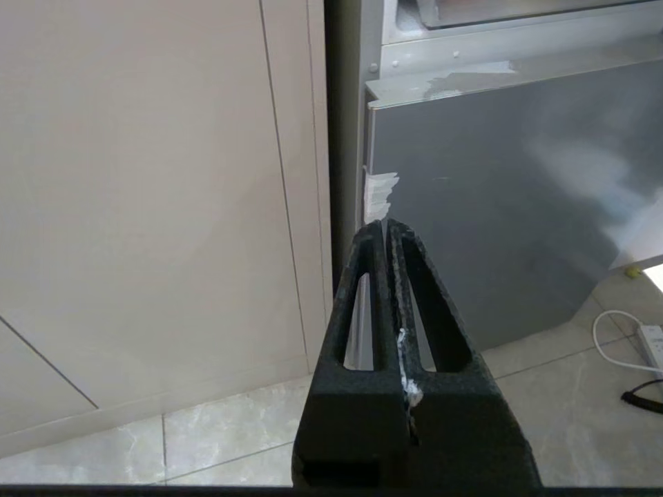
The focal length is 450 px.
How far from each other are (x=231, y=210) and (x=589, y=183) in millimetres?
581

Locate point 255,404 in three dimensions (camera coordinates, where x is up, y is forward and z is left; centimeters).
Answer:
(-37.6, 107.6, 18.2)

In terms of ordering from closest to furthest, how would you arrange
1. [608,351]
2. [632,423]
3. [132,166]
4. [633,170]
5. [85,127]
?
1. [85,127]
2. [132,166]
3. [633,170]
4. [632,423]
5. [608,351]

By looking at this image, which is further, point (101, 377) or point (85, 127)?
point (101, 377)

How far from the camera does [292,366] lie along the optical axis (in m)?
1.07

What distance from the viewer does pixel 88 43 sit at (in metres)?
0.44

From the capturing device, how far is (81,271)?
646mm

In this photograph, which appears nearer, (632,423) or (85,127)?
(85,127)

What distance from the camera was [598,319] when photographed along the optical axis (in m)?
1.19

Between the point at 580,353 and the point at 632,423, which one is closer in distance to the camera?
the point at 632,423

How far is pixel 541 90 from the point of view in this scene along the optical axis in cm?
54.6

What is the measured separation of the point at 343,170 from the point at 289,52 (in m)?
0.20

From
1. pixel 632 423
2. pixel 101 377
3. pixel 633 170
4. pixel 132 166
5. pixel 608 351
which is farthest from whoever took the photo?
pixel 608 351

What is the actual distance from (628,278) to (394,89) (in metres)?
1.14

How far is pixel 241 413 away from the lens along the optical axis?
1.06 meters

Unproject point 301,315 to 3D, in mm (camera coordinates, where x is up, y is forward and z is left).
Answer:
(-139, 923, 61)

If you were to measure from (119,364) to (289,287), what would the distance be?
0.35 m

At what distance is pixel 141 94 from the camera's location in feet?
1.61

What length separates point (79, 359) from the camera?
79.4 centimetres

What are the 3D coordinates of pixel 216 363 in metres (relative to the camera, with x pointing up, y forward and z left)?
(-0.245, 0.953, 0.244)

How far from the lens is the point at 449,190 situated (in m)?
0.63

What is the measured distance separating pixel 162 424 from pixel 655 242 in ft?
4.29

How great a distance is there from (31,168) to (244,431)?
0.75m
